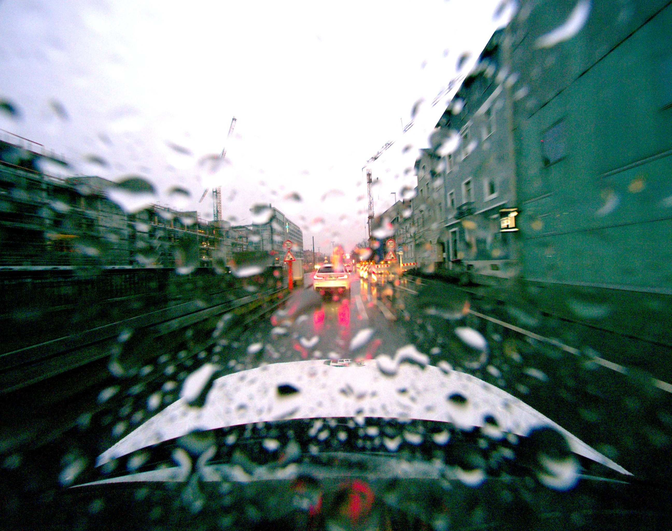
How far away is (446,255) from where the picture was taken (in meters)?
26.3

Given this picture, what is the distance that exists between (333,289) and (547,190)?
480 inches

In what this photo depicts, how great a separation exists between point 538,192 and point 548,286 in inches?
216

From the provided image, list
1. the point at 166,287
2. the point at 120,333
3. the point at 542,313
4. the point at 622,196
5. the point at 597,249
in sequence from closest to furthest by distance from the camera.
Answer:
the point at 120,333, the point at 166,287, the point at 542,313, the point at 622,196, the point at 597,249

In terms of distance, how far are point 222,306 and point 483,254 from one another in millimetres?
19106

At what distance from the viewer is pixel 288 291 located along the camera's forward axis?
11.9m

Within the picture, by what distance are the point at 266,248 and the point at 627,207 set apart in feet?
54.6

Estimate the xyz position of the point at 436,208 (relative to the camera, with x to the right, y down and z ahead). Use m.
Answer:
(11.13, -6.37, 29.06)

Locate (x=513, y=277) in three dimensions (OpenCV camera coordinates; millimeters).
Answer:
(10783, 835, 15669)

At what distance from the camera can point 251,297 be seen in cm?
775

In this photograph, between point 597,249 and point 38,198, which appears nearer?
point 597,249

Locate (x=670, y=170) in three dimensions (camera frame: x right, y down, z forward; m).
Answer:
(10.59, -2.96, 8.07)

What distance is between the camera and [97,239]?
46155mm

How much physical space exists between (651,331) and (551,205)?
998 centimetres

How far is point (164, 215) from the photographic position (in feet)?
207

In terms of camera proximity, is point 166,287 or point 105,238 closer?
point 166,287

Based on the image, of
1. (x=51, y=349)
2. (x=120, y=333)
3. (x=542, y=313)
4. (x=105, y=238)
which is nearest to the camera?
(x=51, y=349)

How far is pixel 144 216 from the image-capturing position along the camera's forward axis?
186 ft

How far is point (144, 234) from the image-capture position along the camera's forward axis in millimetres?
56592

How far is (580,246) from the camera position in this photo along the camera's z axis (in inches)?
445

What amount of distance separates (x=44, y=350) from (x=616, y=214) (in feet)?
51.5

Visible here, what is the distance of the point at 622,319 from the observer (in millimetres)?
5999

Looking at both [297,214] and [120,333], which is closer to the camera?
[120,333]
